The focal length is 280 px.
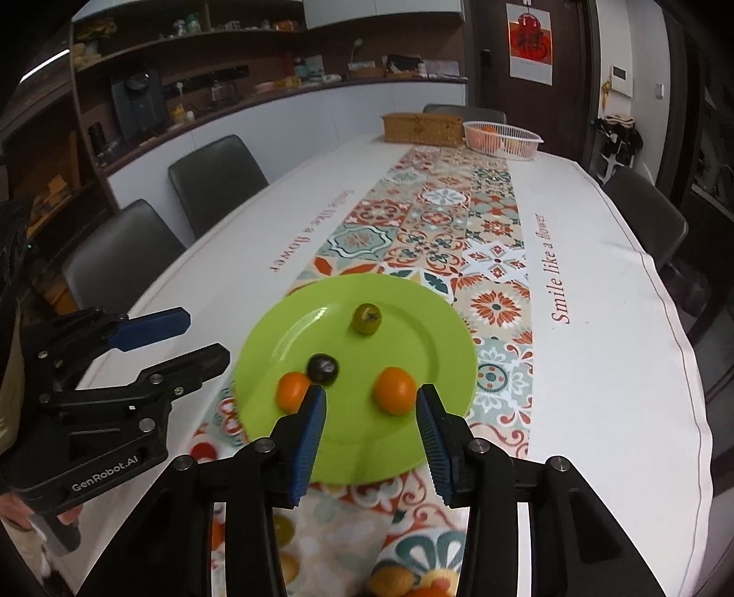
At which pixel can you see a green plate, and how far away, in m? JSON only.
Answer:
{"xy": [441, 349], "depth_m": 0.246}

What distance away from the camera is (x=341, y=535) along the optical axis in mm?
159

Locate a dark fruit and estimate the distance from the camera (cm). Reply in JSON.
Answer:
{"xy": [322, 368], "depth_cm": 23.1}

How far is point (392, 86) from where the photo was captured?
1352 mm

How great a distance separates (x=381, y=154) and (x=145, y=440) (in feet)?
2.726

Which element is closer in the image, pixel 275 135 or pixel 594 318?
pixel 594 318

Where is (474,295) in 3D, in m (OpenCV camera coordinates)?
(0.117, -0.023, 0.307)

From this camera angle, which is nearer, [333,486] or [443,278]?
[333,486]

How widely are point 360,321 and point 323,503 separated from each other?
0.537 ft

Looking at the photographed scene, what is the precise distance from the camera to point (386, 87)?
1.369 meters

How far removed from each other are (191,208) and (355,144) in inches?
24.25

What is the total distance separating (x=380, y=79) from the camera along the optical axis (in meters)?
1.346

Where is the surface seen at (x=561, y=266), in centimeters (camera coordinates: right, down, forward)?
(26.7, -7.0, 33.0)

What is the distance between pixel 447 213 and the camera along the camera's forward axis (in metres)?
0.442

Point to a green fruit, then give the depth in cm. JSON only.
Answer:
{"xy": [366, 318], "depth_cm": 26.3}

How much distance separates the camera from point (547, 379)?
0.225 meters

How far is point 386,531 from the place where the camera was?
160 mm

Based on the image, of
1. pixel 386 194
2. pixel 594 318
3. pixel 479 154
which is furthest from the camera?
pixel 479 154

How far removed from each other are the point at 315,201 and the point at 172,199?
0.685m

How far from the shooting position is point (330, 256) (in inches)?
15.12
